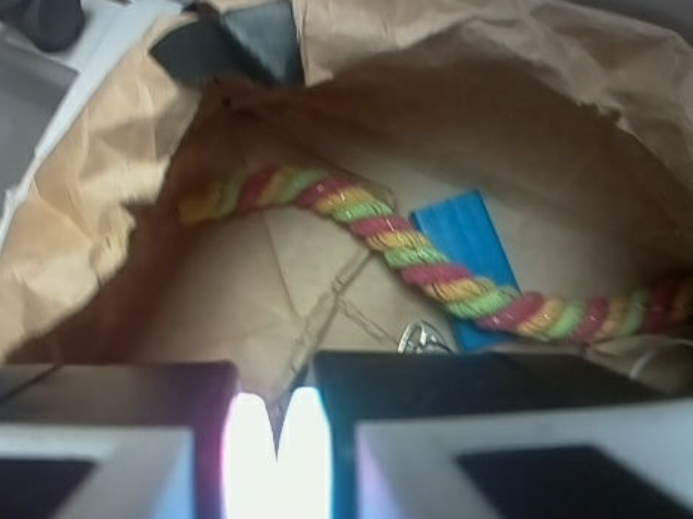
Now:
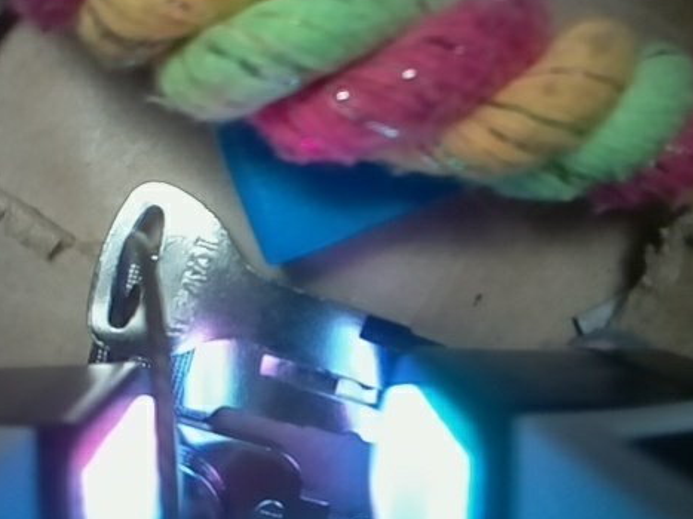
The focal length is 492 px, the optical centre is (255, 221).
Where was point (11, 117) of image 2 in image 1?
[368, 292]
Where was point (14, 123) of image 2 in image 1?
[369, 294]
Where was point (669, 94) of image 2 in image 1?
[573, 320]
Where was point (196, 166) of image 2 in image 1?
[432, 315]
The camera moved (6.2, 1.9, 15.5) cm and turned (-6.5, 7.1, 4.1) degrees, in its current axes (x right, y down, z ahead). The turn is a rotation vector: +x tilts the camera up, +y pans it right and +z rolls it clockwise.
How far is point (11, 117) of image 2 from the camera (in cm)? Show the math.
In image 1: (368, 292)
Lens distortion: small
With the camera's turn undone = (368, 292) rotated by (6.5, -7.1, -4.1) degrees = (307, 229)
Disparity in x = 307 - 11 = 296 px
Pixels from centre = 307 - 255 = 52 px
Depth = (focal length * move right - pixels from centre * move ahead) / disparity = (492 * 6.2 - 52 * 15.5) / 296 = (3050.4 - 806) / 296 = 2244.4 / 296 = 7.6 cm
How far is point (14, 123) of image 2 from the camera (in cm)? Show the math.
In image 1: (369, 294)
Lens distortion: small
With the camera's turn undone = (369, 294) rotated by (6.5, -7.1, -4.1) degrees = (308, 231)
Disparity in x = 308 - 14 = 294 px
Pixels from centre = 308 - 255 = 53 px
Depth = (focal length * move right - pixels from centre * move ahead) / disparity = (492 * 6.2 - 53 * 15.5) / 294 = (3050.4 - 821.5) / 294 = 2228.9 / 294 = 7.6 cm
